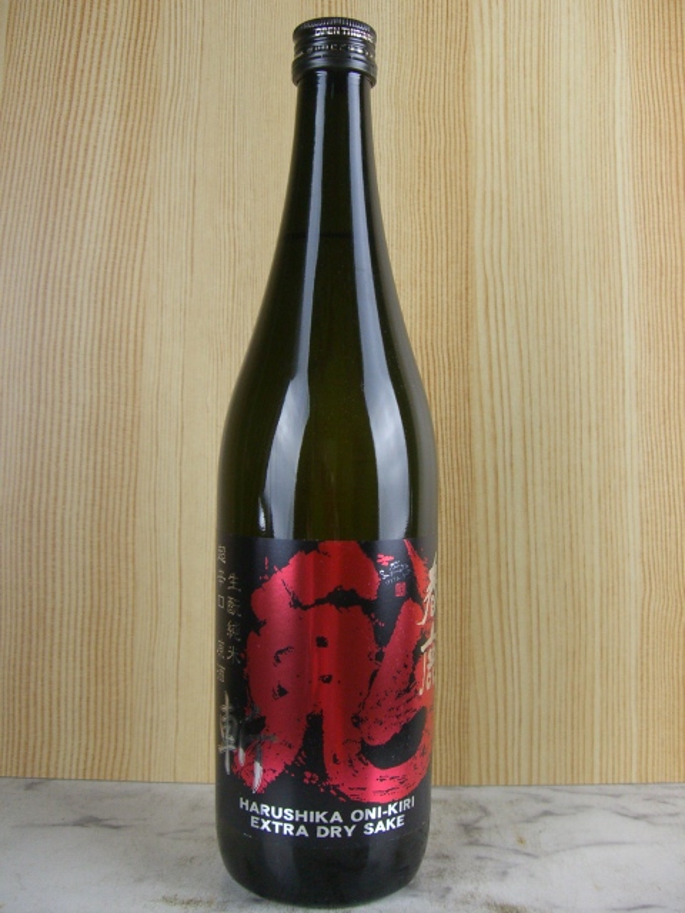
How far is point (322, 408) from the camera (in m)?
0.314
